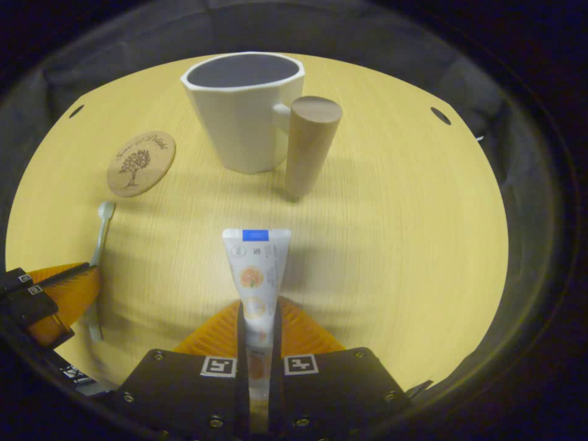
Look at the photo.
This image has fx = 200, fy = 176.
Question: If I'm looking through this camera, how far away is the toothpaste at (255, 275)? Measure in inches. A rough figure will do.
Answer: 4

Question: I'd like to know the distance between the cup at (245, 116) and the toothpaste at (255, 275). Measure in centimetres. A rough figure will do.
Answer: 11

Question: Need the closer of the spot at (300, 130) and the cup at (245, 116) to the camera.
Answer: spot at (300, 130)

